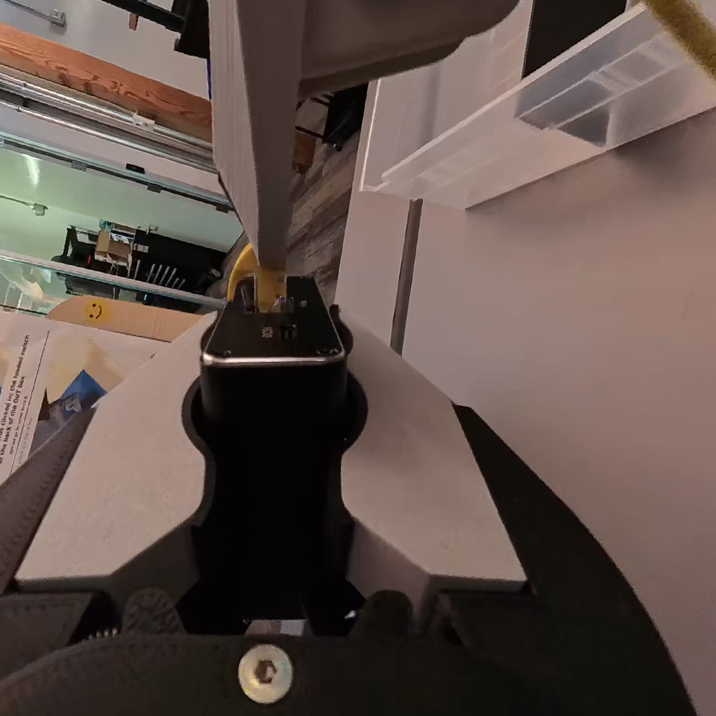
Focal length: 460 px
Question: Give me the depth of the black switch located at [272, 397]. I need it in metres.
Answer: Roughly 0.084 m.

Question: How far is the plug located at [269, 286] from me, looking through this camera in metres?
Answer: Roughly 0.107 m from the viewpoint.

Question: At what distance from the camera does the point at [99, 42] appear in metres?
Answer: About 4.091 m.

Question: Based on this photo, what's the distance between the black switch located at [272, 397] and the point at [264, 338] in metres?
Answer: I'd say 0.012 m.

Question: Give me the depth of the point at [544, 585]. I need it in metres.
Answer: About 0.068 m from the camera.

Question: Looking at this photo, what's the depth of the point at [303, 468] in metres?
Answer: The point at [303, 468] sits about 0.092 m away.

